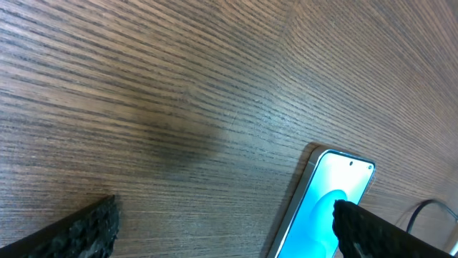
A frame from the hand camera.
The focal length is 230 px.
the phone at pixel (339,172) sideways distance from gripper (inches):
3 to the right
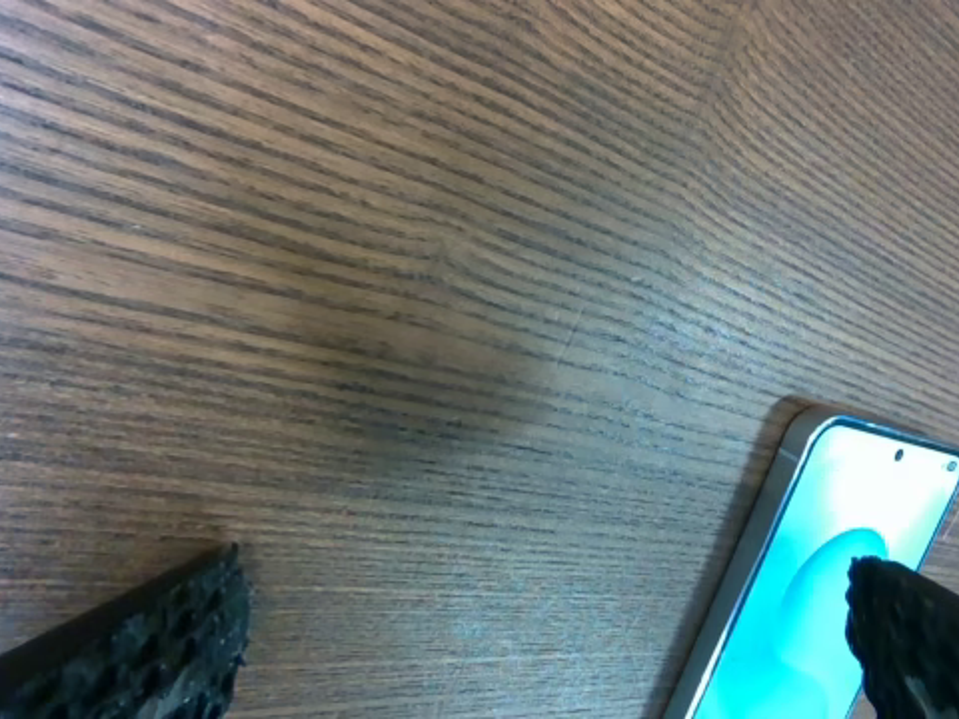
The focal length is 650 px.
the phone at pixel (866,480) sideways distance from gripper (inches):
3 to the right
